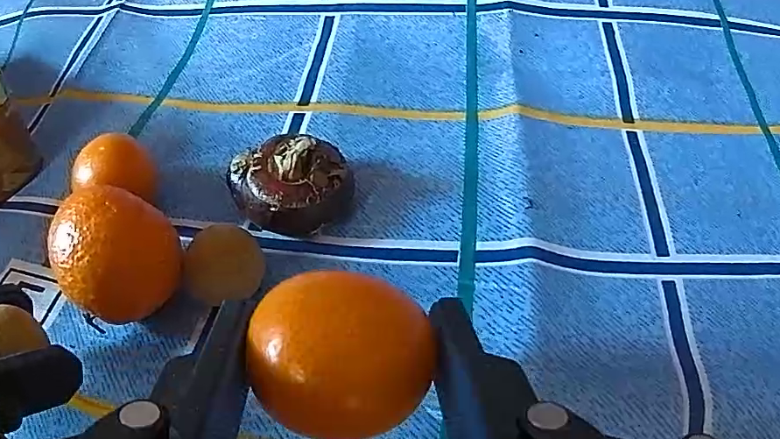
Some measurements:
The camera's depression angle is 47 degrees.
